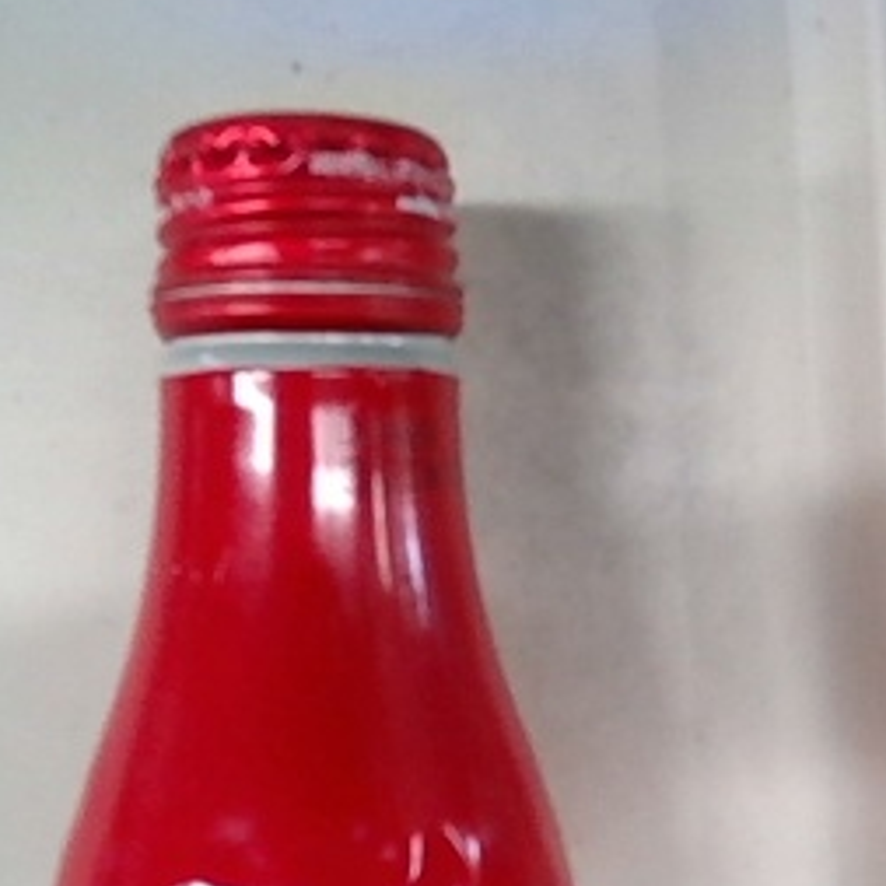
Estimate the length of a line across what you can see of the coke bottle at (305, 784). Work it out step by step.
Actual size ≈ 4.1 cm
Edges: (89, 784), (541, 784)
Size in pixels = 541 - 89 = 452 px
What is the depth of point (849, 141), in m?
0.153
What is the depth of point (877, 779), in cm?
16.1
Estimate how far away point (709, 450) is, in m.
0.157
